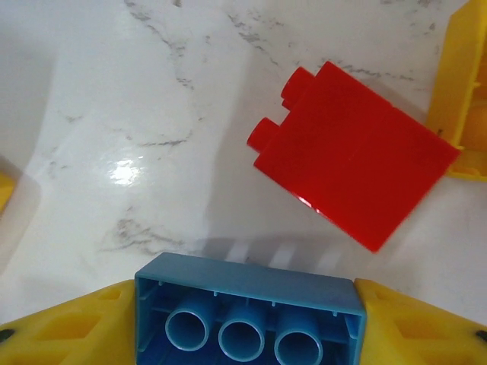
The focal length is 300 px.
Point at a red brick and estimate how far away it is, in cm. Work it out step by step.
Location: (354, 156)
Opposite edges: (284, 105), (418, 203)
Span in the image = √((418 − 284)² + (203 − 105)²) = 166 px
Actual span ≈ 4.2 cm
Depth = focal length × actual span / span in the image = 300 × 4.2 / 166 = 7.6 cm
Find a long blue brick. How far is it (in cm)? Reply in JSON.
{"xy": [247, 280], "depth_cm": 9.1}
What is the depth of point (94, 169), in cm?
11.7
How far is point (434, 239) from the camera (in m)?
0.102
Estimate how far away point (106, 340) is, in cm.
7.2
